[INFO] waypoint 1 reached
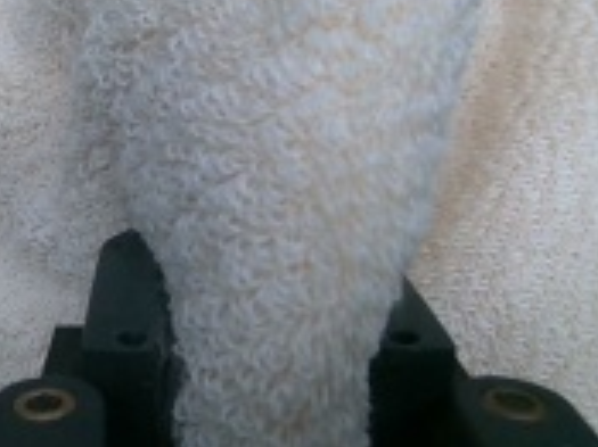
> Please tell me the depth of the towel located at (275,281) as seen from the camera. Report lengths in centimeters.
about 7.9 cm
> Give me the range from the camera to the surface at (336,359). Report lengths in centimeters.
about 7.9 cm
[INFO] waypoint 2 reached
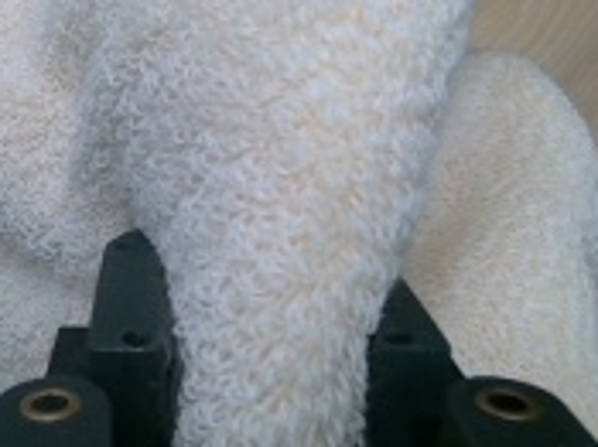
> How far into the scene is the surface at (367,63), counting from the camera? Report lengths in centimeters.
about 8.7 cm
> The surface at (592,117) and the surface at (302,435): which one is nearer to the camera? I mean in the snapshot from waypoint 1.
the surface at (302,435)
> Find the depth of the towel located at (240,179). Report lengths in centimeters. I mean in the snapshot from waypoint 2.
about 8.5 cm
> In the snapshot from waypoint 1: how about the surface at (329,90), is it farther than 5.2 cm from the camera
yes
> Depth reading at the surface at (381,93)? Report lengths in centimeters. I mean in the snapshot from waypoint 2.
about 8.7 cm
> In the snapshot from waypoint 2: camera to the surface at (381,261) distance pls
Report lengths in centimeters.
about 8.6 cm
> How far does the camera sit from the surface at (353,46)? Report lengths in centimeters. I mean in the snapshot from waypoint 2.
about 8.7 cm
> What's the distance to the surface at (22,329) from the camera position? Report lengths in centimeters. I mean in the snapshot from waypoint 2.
about 10.5 cm
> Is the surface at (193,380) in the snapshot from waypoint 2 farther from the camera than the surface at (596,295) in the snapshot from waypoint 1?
no
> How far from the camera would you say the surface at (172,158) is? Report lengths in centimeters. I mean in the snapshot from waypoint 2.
about 8.8 cm
